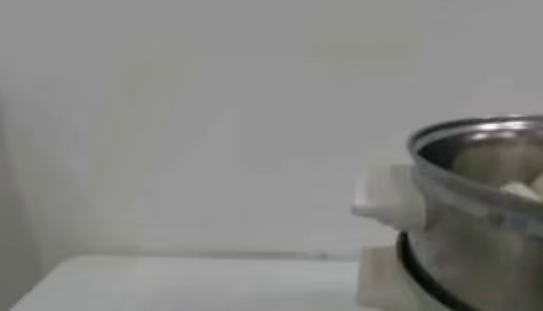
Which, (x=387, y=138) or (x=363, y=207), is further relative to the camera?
(x=387, y=138)

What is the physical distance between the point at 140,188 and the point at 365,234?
0.962 feet

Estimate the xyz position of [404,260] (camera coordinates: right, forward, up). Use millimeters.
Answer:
(85, 352, -67)

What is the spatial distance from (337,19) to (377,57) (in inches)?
2.48

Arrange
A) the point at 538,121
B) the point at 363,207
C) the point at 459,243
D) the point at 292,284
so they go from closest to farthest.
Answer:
the point at 459,243 → the point at 363,207 → the point at 538,121 → the point at 292,284

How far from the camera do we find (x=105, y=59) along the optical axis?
2.290ft

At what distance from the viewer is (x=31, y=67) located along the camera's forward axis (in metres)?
0.709

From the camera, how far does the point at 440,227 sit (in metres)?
0.306

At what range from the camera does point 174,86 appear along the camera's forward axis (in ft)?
2.287

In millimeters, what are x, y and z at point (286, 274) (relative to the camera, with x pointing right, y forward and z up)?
(18, 677, -144)

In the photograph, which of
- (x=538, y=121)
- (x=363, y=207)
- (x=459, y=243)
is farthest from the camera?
(x=538, y=121)

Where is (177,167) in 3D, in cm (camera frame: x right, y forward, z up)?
(-11.6, 72.0, -1.7)

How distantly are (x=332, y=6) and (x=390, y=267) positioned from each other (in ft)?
1.236

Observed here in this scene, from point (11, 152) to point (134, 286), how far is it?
242 millimetres

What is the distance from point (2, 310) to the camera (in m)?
0.787

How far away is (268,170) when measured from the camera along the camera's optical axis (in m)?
0.709

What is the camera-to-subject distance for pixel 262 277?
0.674 meters

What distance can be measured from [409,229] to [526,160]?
18.0cm

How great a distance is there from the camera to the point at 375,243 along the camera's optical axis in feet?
2.346

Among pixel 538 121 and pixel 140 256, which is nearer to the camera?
pixel 538 121

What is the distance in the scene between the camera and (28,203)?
29.51 inches

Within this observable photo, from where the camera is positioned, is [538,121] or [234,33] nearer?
[538,121]

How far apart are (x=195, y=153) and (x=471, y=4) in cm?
37.2
